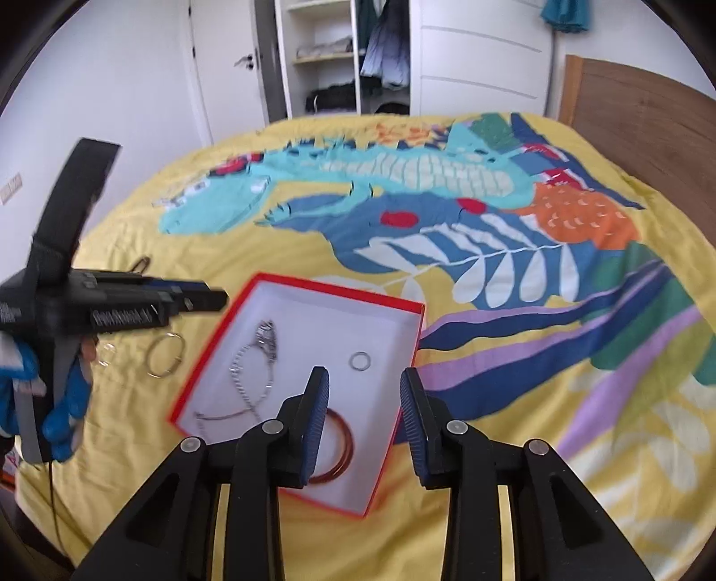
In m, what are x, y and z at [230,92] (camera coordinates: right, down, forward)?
(-0.976, -1.552, 1.384)

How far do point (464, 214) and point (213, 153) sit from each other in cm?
103.7

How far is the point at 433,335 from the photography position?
0.28m

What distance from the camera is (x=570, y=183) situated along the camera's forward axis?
0.43 metres

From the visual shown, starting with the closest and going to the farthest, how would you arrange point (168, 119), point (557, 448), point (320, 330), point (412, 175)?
point (557, 448) < point (320, 330) < point (412, 175) < point (168, 119)

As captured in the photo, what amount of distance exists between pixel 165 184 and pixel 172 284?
2.985 ft

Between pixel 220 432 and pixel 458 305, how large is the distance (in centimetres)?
28.8

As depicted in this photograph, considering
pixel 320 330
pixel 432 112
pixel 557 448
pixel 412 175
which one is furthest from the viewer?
pixel 432 112

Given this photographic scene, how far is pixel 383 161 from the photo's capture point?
60.0cm

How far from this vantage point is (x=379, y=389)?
254mm

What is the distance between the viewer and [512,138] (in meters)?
0.63

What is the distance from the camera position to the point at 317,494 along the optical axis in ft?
0.63

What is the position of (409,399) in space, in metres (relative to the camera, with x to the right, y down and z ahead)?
(0.017, 0.036, 0.099)

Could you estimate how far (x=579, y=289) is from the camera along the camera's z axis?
293 millimetres

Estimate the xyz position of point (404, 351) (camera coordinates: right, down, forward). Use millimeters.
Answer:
(41, 48, 276)

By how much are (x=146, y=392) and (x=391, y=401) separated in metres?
0.30

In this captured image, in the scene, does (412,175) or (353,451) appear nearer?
(353,451)

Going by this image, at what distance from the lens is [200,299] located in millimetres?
167

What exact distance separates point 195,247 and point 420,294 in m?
0.40

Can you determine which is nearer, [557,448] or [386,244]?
[557,448]

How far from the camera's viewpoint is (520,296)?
305mm

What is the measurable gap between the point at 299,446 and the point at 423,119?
1.16 m
